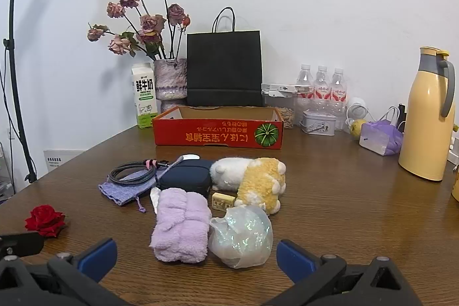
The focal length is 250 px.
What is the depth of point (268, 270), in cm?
23.4
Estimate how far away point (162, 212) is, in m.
0.245
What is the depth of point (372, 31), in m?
0.587
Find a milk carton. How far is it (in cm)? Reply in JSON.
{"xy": [143, 71], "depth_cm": 77.5}
